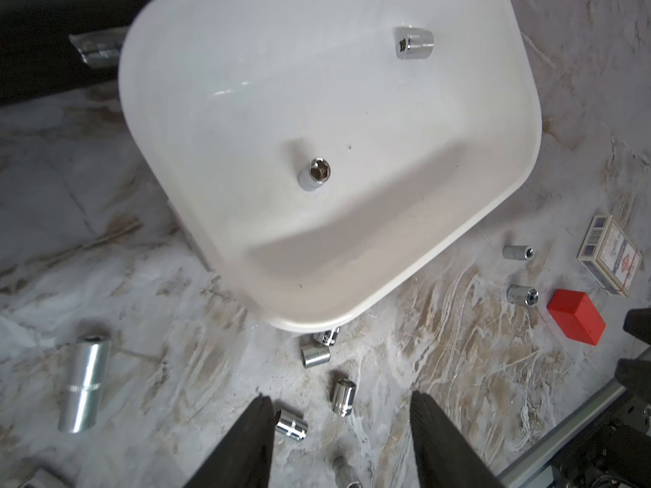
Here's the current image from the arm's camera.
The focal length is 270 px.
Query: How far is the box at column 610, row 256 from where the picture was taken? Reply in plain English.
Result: The distance between the camera and the box at column 610, row 256 comes out to 329mm.
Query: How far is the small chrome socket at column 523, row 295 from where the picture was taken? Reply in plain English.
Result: The distance between the camera and the small chrome socket at column 523, row 295 comes out to 277mm.
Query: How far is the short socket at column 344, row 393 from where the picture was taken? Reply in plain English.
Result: The distance between the camera and the short socket at column 344, row 393 comes out to 210mm.
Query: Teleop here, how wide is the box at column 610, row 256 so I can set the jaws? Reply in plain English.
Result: Measured across, the box at column 610, row 256 comes to 90mm.
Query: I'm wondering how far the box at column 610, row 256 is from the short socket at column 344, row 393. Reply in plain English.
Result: The direct distance between the short socket at column 344, row 393 and the box at column 610, row 256 works out to 354mm.
